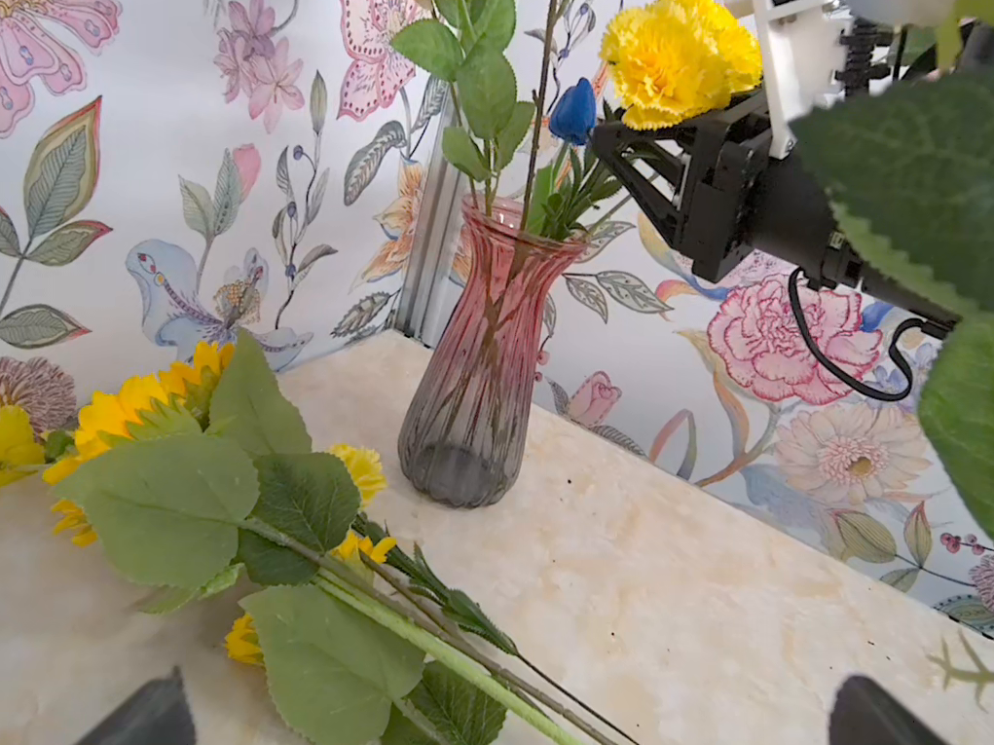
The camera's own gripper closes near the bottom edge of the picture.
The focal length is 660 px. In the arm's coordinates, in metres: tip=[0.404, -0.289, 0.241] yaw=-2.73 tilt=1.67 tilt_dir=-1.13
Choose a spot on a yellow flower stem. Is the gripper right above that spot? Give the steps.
Yellow flower stem: pixel (355, 598)
Where the gripper would land: below the picture
Error right in the picture ≈ -0.038 m
Error up in the picture ≈ 0.201 m
Picture right, in the arm's axes = (cos(yaw), sin(yaw)) = (cos(-2.73), sin(-2.73)) = (-0.916, -0.400)
Picture up, in the arm's axes = (-sin(yaw), cos(yaw)) = (0.400, -0.916)
Move = error right * picture right + error up * picture up = -0.038 * (-0.916, -0.400) + 0.201 * (0.400, -0.916) = (0.115, -0.169) m
Goal = tip + move = (0.404, -0.289) + (0.115, -0.169) = (0.519, -0.458) m
Distance to move = sqrt(0.115^2 + (-0.169)^2) = 0.204 m
Lined up (within 0.02 m)? 0.204 >= 0.02, so no
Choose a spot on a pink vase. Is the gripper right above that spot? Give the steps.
Pink vase: pixel (465, 420)
Where the gripper would land: below the picture
Error right in the picture ≈ 0.003 m
Error up in the picture ≈ 0.379 m
Picture right, in the arm's axes = (cos(yaw), sin(yaw)) = (cos(-2.73), sin(-2.73)) = (-0.916, -0.400)
Picture up, in the arm's axes = (-sin(yaw), cos(yaw)) = (0.400, -0.916)
Move = error right * picture right + error up * picture up = 0.003 * (-0.916, -0.400) + 0.379 * (0.400, -0.916) = (0.149, -0.348) m
Goal = tip + move = (0.404, -0.289) + (0.149, -0.348) = (0.553, -0.637) m
Distance to move = sqrt(0.149^2 + (-0.348)^2) = 0.379 m
Lined up (within 0.02 m)? 0.379 >= 0.02, so no
